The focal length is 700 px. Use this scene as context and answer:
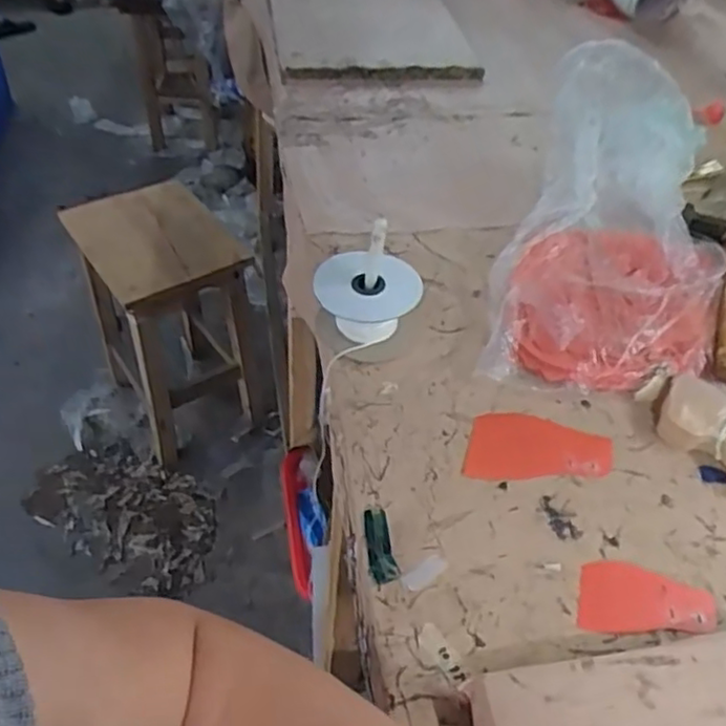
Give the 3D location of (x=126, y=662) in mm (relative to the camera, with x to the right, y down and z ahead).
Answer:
(-112, 141, 330)

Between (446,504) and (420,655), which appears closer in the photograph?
(420,655)

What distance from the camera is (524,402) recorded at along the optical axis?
0.58 metres

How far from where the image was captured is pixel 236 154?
2200 mm

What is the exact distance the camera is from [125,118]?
2.27 meters

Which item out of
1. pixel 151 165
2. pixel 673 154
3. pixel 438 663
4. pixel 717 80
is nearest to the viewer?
pixel 438 663

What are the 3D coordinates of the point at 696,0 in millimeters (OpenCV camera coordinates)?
(579, -630, 1215)

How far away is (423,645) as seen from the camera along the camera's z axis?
432 millimetres

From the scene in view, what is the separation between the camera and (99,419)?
56.03 inches

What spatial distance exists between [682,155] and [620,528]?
0.40 meters

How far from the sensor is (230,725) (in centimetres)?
35.9

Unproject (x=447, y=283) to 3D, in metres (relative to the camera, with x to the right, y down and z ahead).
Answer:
(0.082, -0.077, 0.682)

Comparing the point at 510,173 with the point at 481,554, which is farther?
the point at 510,173

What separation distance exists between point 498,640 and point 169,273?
0.84 metres

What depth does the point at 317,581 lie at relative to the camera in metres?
0.86

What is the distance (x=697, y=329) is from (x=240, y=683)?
1.595ft

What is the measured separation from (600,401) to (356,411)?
0.668ft

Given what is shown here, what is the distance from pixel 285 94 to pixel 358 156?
19.8cm

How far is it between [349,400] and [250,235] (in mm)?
1347

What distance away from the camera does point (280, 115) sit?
905 mm

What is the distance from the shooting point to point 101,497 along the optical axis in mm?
1331

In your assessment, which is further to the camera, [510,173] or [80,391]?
[80,391]

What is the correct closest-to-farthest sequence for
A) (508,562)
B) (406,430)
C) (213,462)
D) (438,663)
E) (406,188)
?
(438,663) → (508,562) → (406,430) → (406,188) → (213,462)
